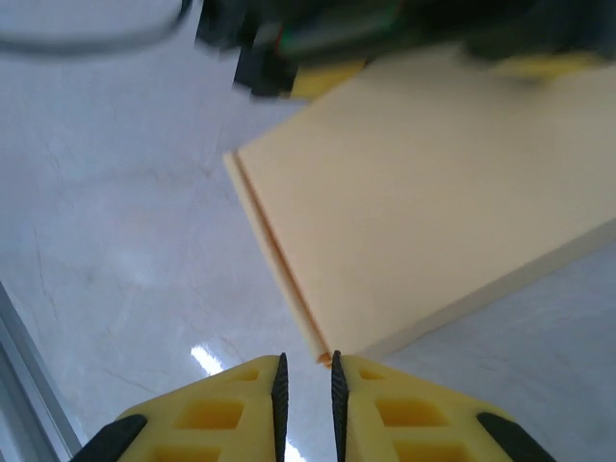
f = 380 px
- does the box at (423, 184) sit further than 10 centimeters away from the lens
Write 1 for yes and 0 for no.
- 1
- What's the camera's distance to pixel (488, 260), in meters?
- 0.129 meters
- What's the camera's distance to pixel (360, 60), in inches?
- 4.0 inches
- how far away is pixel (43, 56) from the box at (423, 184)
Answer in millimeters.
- 349 millimeters
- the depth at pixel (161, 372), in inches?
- 7.8 inches
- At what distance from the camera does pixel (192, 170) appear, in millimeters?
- 231 millimeters
